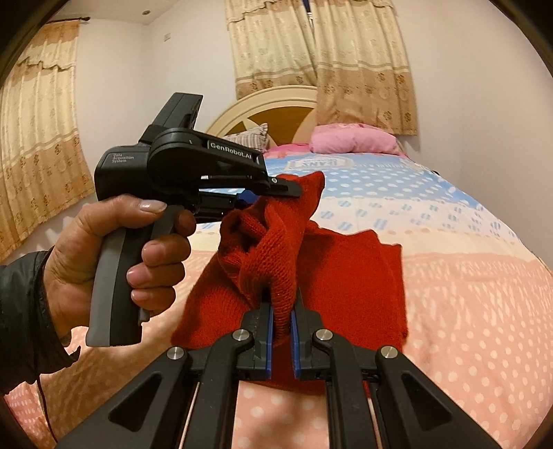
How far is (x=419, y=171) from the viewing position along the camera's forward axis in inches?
26.34

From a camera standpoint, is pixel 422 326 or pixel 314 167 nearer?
pixel 422 326

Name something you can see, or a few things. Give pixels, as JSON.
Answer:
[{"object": "red knit garment", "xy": [349, 276]}, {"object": "bed", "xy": [466, 311]}, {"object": "dark sleeve", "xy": [20, 311]}]

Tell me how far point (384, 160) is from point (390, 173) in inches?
11.14

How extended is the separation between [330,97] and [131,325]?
1.761 meters

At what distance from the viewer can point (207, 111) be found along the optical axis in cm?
168.5

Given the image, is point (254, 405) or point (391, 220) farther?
point (391, 220)

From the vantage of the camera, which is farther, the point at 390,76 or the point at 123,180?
the point at 390,76

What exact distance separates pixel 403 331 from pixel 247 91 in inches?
76.20

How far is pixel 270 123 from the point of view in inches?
62.76

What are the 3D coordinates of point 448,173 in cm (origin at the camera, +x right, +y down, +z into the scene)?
(153.2, -57.6, 140.9)

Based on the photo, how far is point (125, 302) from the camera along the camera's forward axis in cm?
8.8

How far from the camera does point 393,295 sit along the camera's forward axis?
0.182 metres

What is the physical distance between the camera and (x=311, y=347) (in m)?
0.072

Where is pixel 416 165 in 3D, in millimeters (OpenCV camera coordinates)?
(621, -324, 774)

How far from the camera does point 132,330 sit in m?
0.085

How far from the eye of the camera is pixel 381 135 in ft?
3.513

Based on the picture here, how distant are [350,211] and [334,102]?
140.4 centimetres
